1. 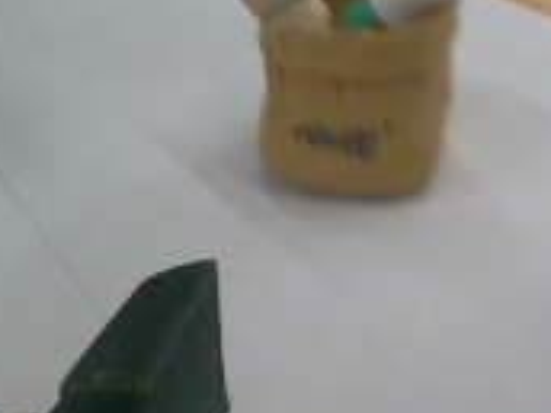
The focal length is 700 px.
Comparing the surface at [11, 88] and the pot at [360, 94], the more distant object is the surface at [11, 88].
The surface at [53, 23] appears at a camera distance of 0.457m.
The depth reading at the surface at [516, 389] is 0.216m.
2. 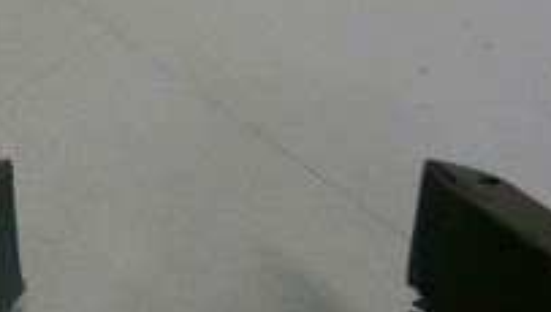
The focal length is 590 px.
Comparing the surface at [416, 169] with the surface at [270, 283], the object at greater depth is the surface at [416, 169].
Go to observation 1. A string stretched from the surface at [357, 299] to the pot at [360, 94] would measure 0.076m.
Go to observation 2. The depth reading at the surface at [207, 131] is 0.152m.
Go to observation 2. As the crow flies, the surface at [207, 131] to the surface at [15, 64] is 0.058m.
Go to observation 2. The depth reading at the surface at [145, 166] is 0.142m.
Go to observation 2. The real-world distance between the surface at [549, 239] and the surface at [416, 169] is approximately 0.078m.
